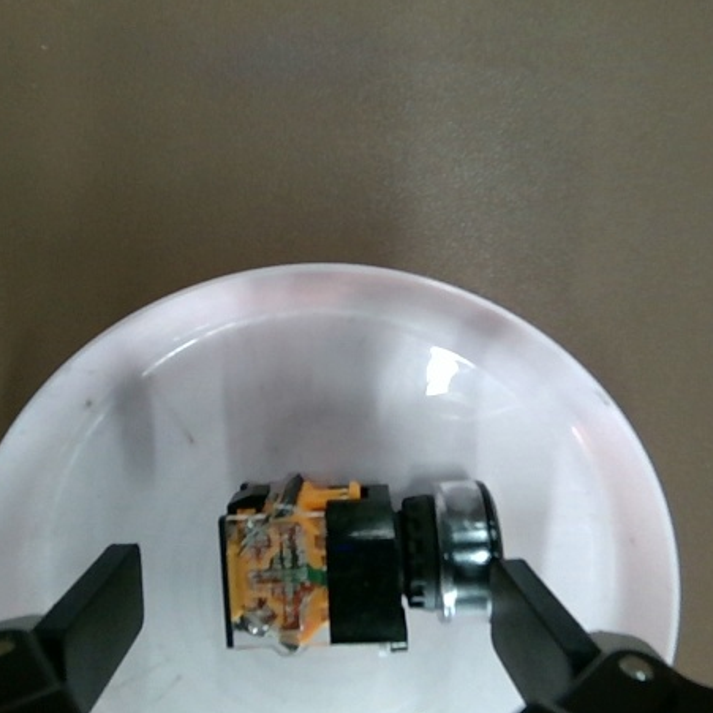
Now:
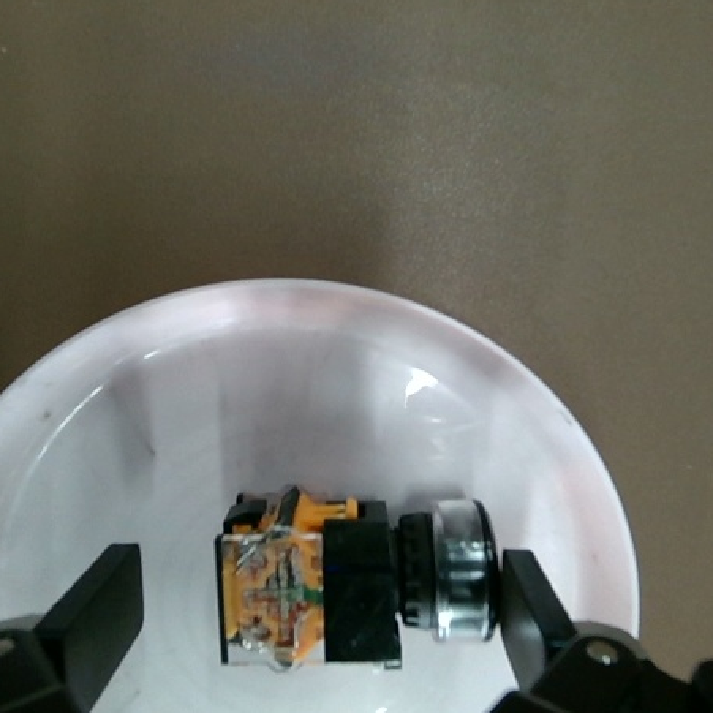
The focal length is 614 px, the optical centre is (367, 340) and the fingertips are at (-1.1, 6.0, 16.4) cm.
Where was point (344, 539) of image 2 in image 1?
[347, 518]
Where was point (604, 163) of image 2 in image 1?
[636, 145]
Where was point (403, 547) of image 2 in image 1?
[407, 527]
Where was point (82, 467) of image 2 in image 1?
[122, 454]
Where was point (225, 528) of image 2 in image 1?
[229, 510]
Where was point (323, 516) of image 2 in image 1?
[326, 498]
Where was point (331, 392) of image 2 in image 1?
[348, 377]
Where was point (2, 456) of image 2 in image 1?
[45, 447]
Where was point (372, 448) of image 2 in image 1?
[383, 431]
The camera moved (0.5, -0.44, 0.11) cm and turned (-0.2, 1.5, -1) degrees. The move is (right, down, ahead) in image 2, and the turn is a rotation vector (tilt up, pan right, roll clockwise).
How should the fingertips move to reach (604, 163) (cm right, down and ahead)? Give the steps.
Same point in image 1: (636, 145)
Lens distortion: small
Without the rotation = (636, 145) rotated by (0.2, -1.5, 1) degrees = (621, 149)
Shift in x = 621 − 604 = 17 px
Pixels from centre = 621 − 367 = 254 px
Depth = (focal length × move right − pixels from centre × move ahead) ÷ shift = (614 × 0.5 − 254 × 0.11) ÷ 17 = (307 − 27.94) ÷ 17 = 279.06 ÷ 17 = 16.4 cm
Right of the camera = (x − centre x) × depth ÷ focal length = (604 − 367) × 16.4 ÷ 614 = 6.3 cm
Down from the camera = (y − centre y) × depth ÷ focal length = (163 − 340) × 16.4 ÷ 614 = -4.7 cm
From the fingertips = (right, down, depth) − fingertips = (6.3, -4.7, 16.4) − (-1.1, 6.0, 16.4) = (7.4, -10.7, 0.0) cm
Between the fingers? no
